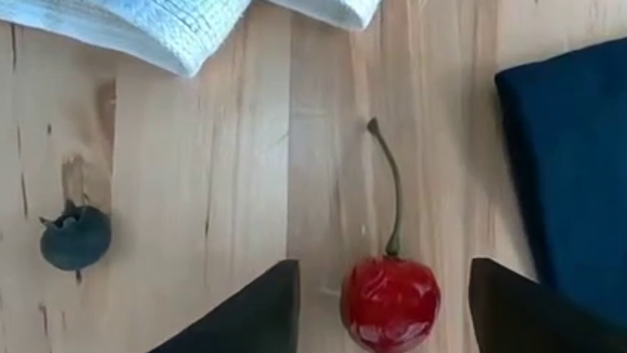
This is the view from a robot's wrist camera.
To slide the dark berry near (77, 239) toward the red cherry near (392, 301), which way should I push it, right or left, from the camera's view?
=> right
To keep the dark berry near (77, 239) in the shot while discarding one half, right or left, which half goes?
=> right
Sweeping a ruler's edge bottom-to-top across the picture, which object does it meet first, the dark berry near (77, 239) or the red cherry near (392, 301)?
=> the red cherry
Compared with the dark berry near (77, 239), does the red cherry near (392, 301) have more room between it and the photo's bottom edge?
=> no
